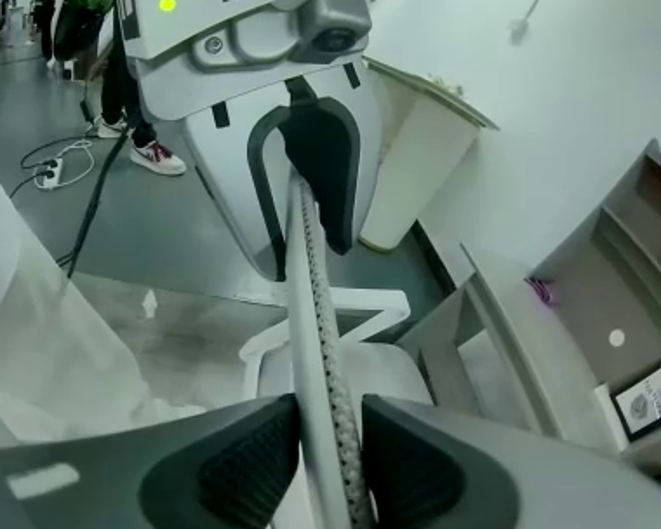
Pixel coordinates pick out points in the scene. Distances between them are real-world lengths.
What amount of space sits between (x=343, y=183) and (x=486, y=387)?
1.120 meters

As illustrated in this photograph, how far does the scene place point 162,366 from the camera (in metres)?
0.805

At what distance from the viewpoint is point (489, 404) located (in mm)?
868

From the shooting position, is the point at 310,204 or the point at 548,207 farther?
the point at 548,207

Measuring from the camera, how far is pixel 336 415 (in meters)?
0.086

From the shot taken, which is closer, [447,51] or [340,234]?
[340,234]

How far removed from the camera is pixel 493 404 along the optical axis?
2.812ft

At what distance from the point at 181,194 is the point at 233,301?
58.4 centimetres

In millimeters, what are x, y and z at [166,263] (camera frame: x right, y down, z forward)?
(-549, -3, 797)

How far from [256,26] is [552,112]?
1.324 meters

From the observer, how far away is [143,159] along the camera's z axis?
106.5 centimetres

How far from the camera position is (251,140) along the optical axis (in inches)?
4.01

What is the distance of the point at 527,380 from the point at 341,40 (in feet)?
2.160

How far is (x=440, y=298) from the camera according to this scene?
1.241 meters

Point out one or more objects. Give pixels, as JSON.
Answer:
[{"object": "backrest", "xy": [315, 328]}]

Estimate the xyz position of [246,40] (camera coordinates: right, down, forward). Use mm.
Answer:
(-30, -81, 76)

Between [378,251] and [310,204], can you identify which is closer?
[310,204]

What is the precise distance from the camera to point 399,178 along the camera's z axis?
1.093m
